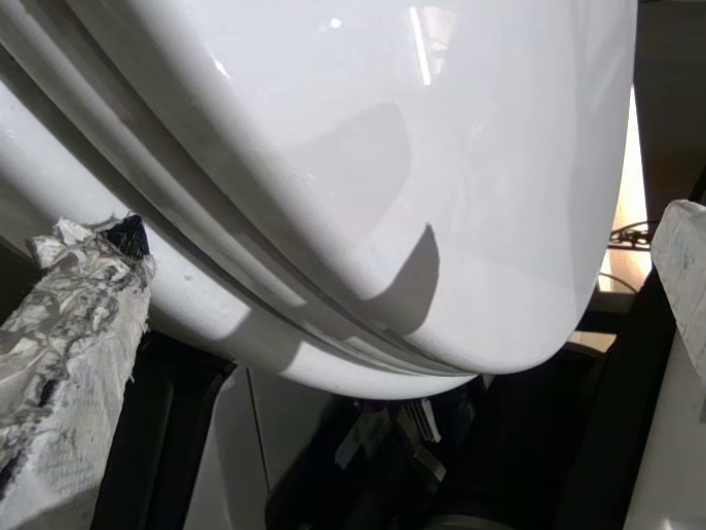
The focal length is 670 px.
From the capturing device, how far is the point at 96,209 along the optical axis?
128 millimetres

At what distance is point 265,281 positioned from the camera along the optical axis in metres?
0.154

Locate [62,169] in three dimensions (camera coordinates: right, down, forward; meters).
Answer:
(-0.054, -0.018, 0.124)

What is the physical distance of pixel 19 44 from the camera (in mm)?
111

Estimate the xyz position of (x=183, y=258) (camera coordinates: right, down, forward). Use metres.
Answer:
(-0.037, -0.001, 0.145)

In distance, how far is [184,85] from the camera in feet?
0.382

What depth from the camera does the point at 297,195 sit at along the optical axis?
0.133 meters

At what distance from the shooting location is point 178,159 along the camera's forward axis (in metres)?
0.128

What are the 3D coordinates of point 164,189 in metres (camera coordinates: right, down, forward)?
(-0.037, -0.014, 0.130)

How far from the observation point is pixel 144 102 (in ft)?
0.401

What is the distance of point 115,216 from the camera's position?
0.427 ft

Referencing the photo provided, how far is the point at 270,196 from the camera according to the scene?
0.132 m
